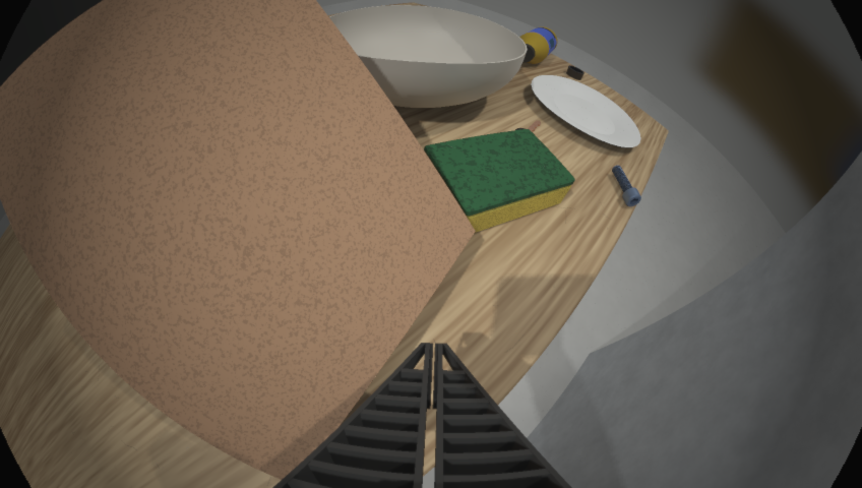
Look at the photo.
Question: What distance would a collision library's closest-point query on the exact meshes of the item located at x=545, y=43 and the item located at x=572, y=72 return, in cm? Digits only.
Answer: 4

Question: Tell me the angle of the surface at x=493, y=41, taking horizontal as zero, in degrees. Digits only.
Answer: 74

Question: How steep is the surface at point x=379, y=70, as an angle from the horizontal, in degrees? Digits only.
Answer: 86

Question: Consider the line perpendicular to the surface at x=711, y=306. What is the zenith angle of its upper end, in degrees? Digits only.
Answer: 90

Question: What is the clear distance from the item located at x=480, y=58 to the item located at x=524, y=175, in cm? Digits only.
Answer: 4

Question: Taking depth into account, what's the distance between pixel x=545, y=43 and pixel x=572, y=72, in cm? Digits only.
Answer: 8

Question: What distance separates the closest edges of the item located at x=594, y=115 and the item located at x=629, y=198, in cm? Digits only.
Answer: 4

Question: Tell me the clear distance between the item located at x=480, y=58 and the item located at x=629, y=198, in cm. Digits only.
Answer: 14

